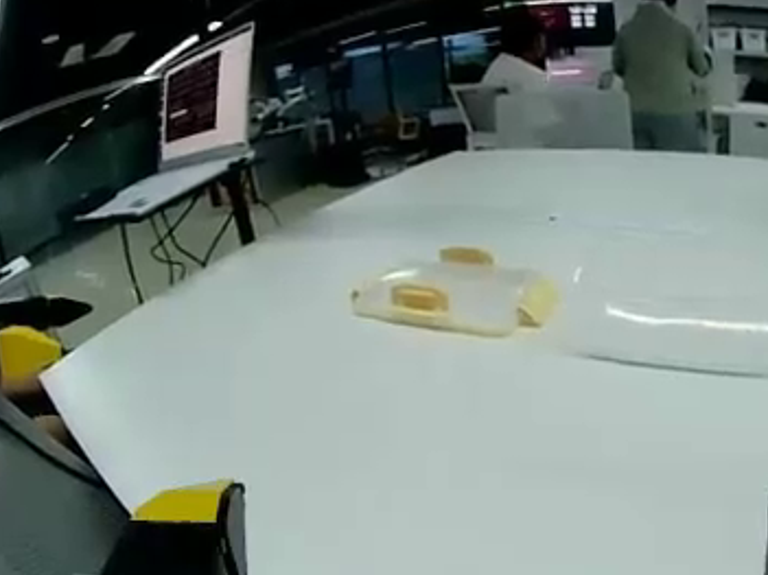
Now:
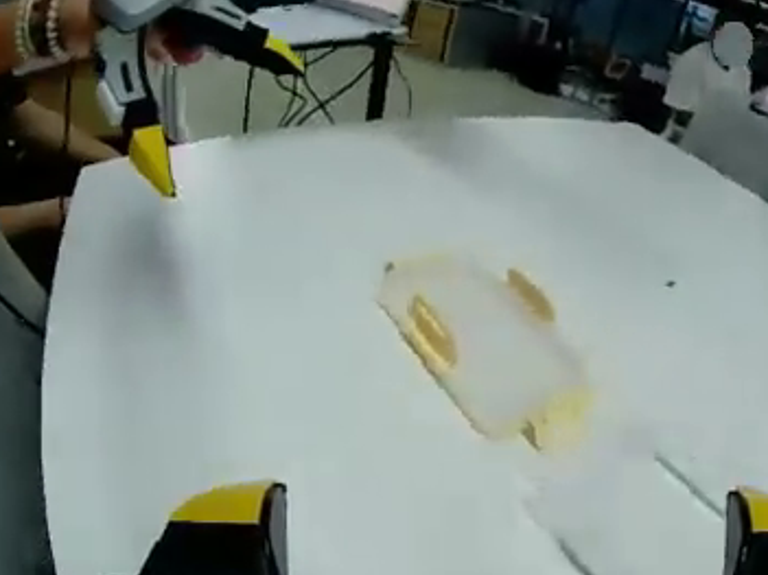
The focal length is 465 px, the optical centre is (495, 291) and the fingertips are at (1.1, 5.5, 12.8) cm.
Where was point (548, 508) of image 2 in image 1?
[573, 344]
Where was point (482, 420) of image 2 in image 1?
[489, 328]
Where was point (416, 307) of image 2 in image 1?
[399, 293]
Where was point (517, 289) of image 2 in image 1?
[453, 260]
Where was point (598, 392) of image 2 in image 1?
[556, 283]
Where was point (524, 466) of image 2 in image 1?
[535, 339]
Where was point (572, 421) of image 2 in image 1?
[552, 301]
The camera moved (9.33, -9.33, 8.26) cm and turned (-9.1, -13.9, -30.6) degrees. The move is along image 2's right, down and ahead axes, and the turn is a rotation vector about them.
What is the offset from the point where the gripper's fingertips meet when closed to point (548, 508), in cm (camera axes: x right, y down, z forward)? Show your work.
Match in image 1: (573, 344)
Lens distortion: too large to triangulate
Depth by eye ≈ 25.4 cm
Right of the camera ≈ 3.1 cm
Down from the camera ≈ 12.9 cm
From the fingertips = (right, down, depth) - fingertips = (3.1, 12.9, 25.4) - (1.1, 5.5, 12.8) = (2.0, 7.4, 12.6) cm
Between the fingers? no
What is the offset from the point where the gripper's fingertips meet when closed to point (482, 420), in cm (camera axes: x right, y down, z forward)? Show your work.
Match in image 1: (489, 328)
Lens distortion: small
With the camera's turn undone = (489, 328) rotated by (9.1, 13.9, 30.6) degrees = (599, 279)
Disparity in y = 279 - 420 = -141 px
Pixels from centre = 279 - 291 = -12 px
Depth = (focal length × move down - pixels from centre × move ahead) / disparity = (465 × (-9.33) - (-12) × 8.26) / (-141) = (-4338.45 - (-99.12)) / (-141) = -4239.33 / (-141) = 30.1 cm
Right of the camera ≈ -0.9 cm
Down from the camera ≈ 8.6 cm
From the fingertips = (right, down, depth) - fingertips = (-0.9, 8.6, 30.1) - (1.1, 5.5, 12.8) = (-2.0, 3.1, 17.3) cm
Between the fingers? no
